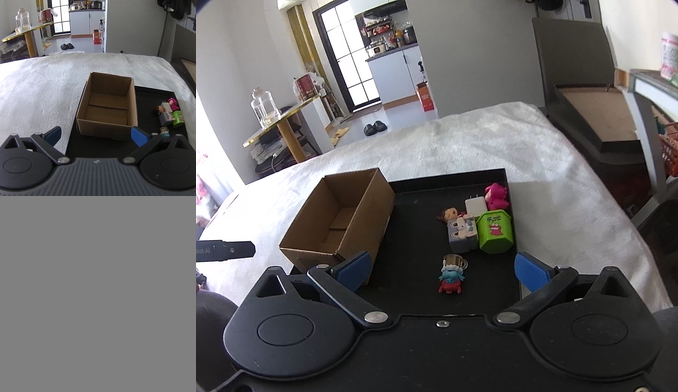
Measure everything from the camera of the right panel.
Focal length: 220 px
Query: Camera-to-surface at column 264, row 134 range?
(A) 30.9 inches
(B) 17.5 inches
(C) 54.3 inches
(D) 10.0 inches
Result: C
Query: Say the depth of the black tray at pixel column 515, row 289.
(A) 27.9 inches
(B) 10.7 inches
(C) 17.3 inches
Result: B
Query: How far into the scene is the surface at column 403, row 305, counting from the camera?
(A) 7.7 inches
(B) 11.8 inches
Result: B
